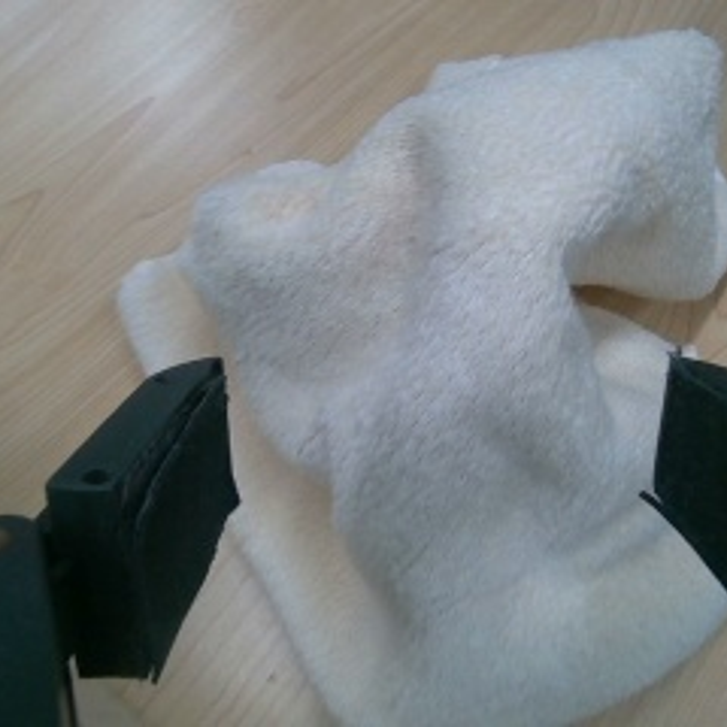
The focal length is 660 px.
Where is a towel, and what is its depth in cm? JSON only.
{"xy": [495, 595], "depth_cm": 18.9}
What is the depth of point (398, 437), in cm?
16.7
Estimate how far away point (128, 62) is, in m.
0.330
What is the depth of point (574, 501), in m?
0.181
